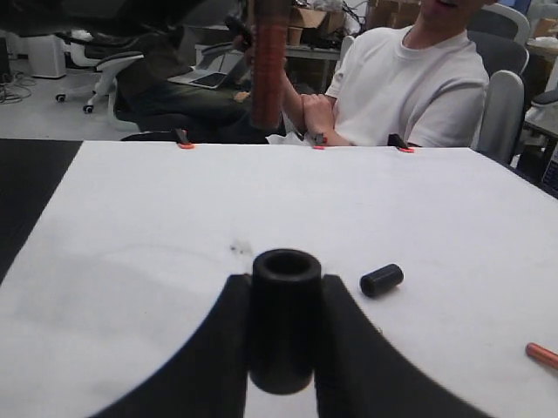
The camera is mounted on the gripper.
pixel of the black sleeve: <285, 316>
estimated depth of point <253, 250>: 371 millimetres
